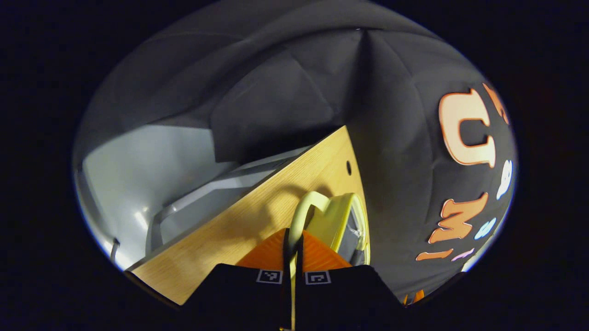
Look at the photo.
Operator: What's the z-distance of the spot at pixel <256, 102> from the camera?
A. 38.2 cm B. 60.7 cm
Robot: B.
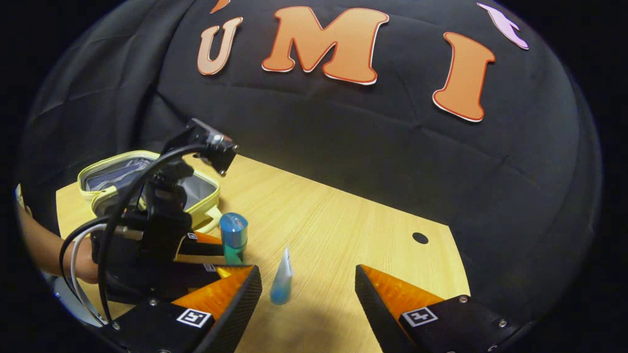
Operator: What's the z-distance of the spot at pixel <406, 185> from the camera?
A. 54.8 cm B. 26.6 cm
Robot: A.
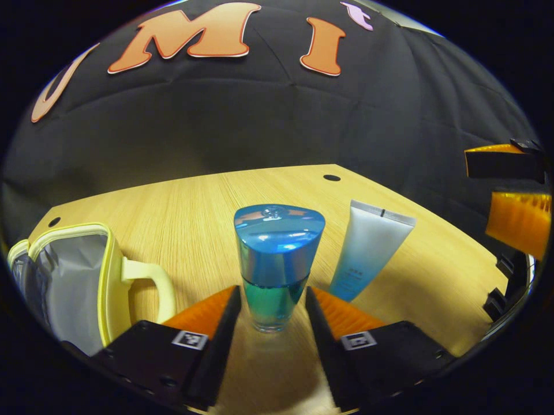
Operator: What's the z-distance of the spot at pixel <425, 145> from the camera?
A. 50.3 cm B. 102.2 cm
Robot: A.
